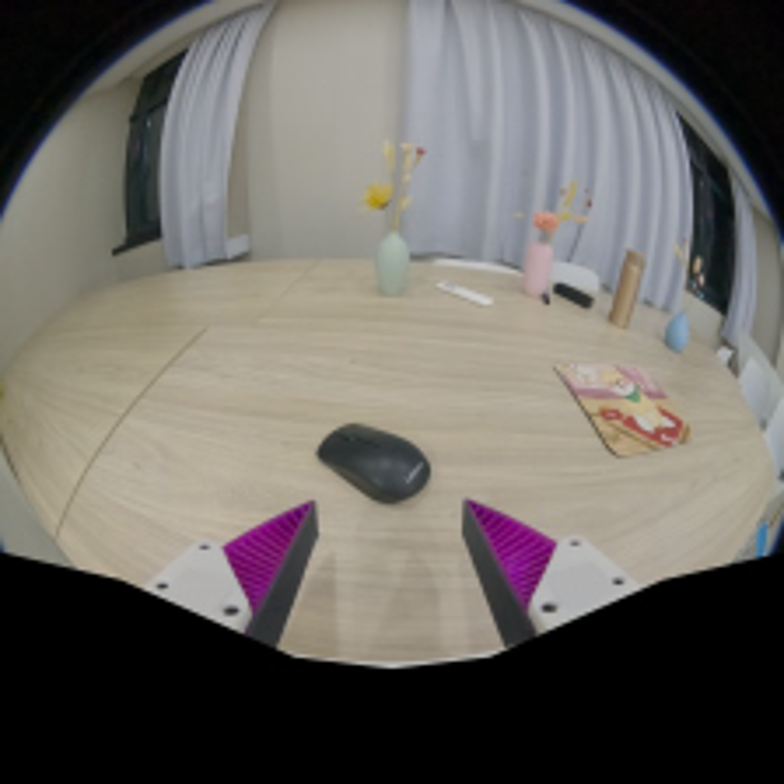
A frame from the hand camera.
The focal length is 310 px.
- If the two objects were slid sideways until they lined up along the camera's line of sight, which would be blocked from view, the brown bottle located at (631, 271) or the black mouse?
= the brown bottle
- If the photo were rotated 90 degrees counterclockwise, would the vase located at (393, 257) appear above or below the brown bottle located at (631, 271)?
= below
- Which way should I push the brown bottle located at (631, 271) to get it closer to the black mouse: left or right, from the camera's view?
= left
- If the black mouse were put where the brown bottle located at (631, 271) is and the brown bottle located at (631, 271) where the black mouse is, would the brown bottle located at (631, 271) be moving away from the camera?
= no
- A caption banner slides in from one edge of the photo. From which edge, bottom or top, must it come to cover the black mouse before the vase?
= bottom
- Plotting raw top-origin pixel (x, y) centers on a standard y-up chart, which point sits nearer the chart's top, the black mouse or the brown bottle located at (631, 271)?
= the black mouse
